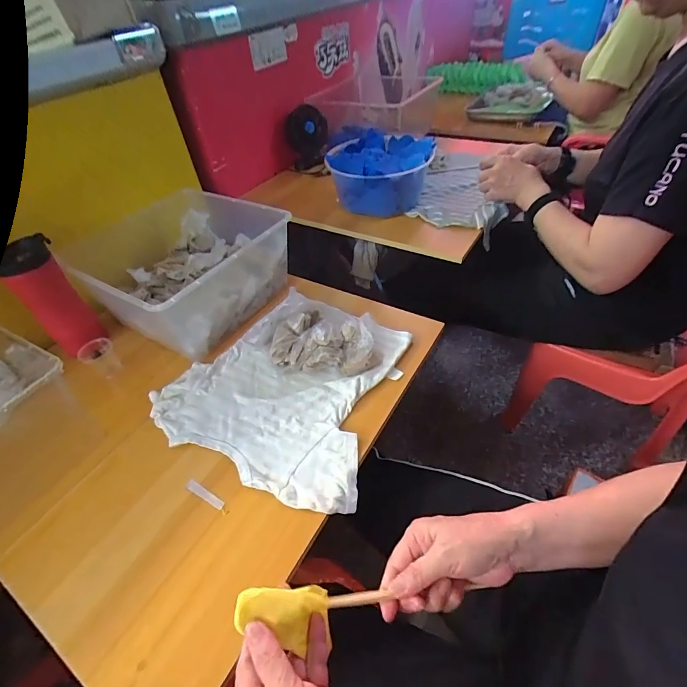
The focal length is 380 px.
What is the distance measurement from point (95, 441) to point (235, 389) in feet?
0.678

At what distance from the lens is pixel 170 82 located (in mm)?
745

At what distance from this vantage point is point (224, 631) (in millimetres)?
365

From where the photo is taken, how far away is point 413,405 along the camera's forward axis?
1.126 m

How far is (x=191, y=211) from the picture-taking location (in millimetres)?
784

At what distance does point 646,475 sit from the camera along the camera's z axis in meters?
0.361

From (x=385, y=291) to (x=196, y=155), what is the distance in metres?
0.553

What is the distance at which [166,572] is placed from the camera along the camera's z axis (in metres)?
0.402

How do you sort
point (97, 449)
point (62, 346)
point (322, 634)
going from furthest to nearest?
1. point (62, 346)
2. point (97, 449)
3. point (322, 634)

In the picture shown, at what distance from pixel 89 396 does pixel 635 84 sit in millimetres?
1581

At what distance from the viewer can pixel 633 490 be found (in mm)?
346

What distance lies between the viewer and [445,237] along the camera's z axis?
0.745m

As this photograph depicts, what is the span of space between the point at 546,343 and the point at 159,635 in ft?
2.662

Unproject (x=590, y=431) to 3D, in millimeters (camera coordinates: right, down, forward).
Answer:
(671, 239, 1021)

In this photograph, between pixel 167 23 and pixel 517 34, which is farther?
pixel 517 34

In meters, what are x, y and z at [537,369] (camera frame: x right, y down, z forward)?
(0.436, 0.059, 0.846)

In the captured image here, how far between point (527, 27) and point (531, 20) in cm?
6.3

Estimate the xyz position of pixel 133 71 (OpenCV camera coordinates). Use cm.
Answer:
(-37.4, -48.5, 67.1)

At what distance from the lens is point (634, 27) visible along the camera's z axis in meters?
0.984

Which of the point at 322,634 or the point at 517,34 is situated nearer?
the point at 322,634

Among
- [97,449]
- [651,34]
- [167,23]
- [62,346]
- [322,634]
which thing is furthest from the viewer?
[651,34]

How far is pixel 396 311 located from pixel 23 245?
582 mm

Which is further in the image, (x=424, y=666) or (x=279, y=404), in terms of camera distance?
(x=279, y=404)
